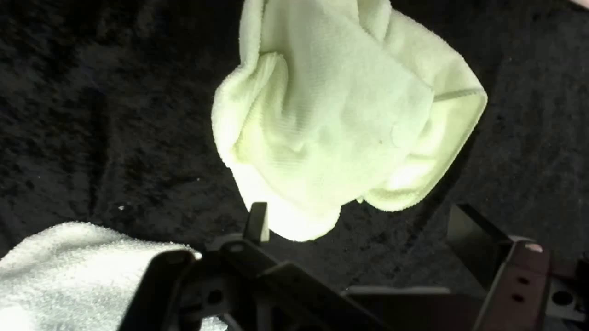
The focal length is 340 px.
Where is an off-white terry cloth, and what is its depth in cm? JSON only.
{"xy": [350, 99], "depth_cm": 21.7}
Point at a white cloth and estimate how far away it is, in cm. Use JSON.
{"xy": [72, 270], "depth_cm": 26.8}
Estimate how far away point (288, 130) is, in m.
0.227
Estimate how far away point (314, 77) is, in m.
0.208
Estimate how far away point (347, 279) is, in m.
0.334
